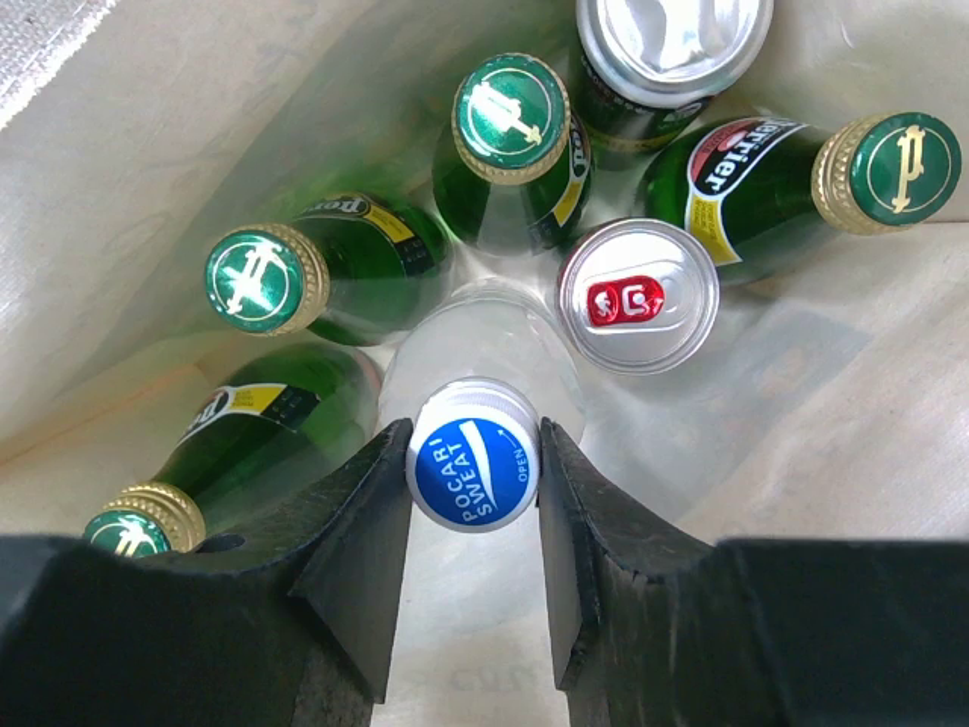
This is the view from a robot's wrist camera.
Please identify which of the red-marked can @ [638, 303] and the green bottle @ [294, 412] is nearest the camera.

red-marked can

